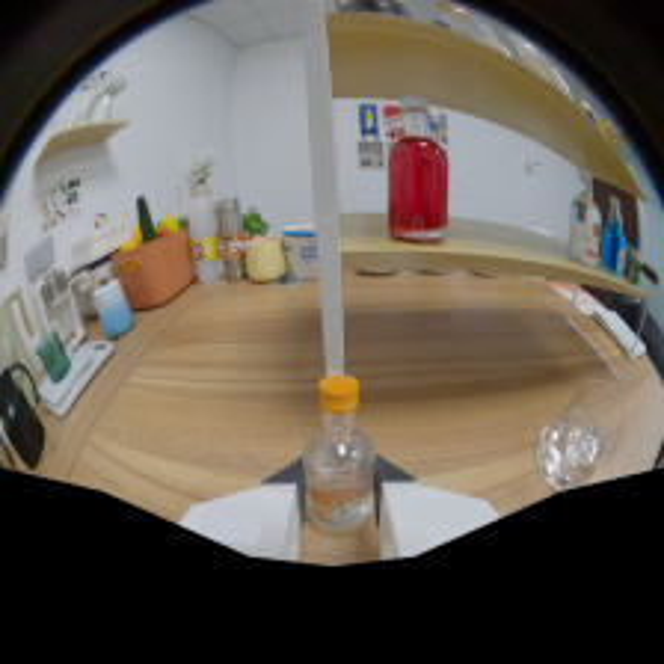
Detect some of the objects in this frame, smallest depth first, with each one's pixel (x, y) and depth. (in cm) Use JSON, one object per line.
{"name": "red liquid bottle", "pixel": [416, 161], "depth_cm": 11.5}
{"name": "orange storage basket", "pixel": [158, 271], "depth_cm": 45.1}
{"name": "white plastic container", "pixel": [300, 247], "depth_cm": 49.6}
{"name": "white plastic container", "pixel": [203, 217], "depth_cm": 50.0}
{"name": "cream yellow mug", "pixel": [265, 259], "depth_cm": 52.5}

